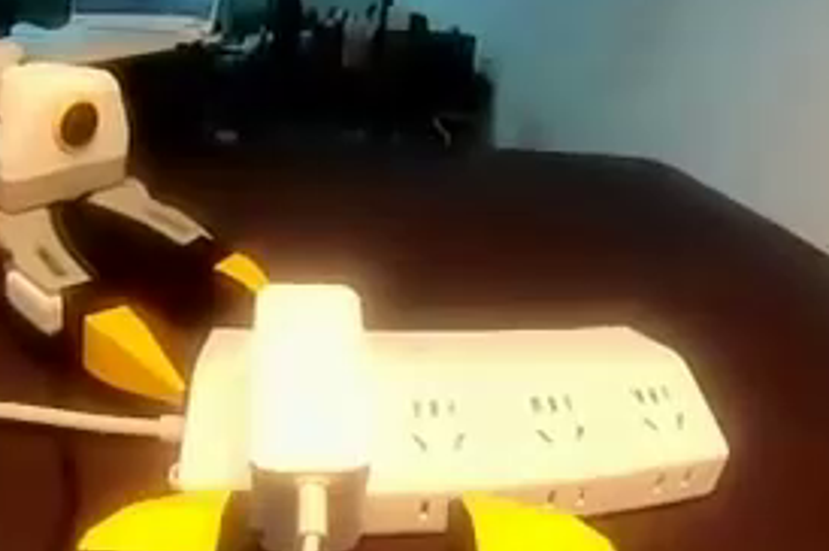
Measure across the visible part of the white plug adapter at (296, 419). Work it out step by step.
True size ≈ 2.9 cm
Edge pixels: (249, 419), (370, 419)
Size in pixels = 370 − 249 = 121 px
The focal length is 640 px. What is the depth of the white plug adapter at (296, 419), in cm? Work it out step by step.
Depth = focal length × true size / size in pixels = 640 × 2.9 / 121 = 15.3 cm
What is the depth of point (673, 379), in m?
0.232
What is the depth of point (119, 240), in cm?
31.4
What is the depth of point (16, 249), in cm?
26.0
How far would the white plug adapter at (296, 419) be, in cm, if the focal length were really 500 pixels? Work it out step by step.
Depth = focal length × true size / size in pixels = 500 × 2.9 / 121 = 12.0 cm
